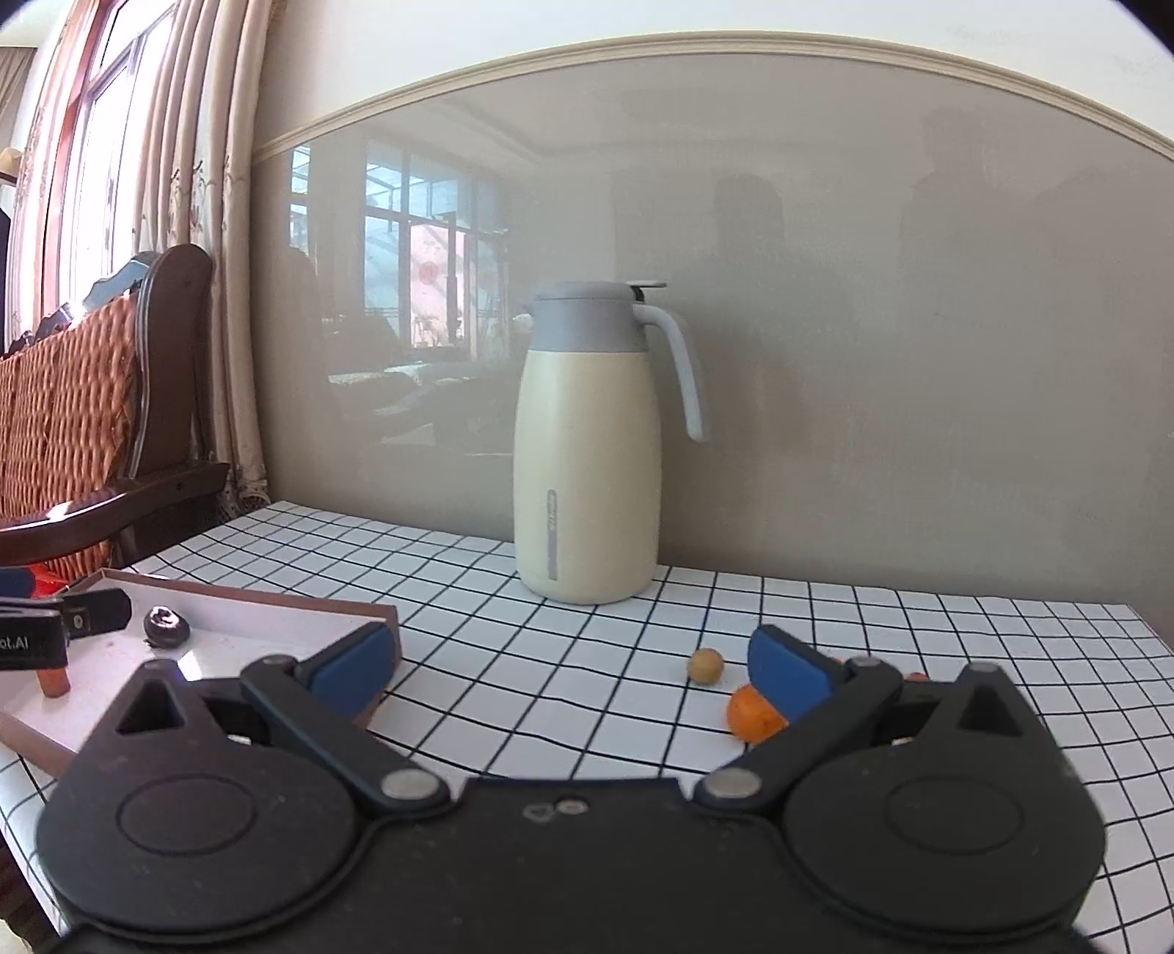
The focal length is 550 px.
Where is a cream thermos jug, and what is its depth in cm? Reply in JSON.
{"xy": [588, 422], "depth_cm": 42.7}
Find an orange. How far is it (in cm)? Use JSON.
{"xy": [752, 717], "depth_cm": 28.9}
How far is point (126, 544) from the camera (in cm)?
56.7
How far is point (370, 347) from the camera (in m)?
0.641
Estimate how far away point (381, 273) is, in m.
0.608
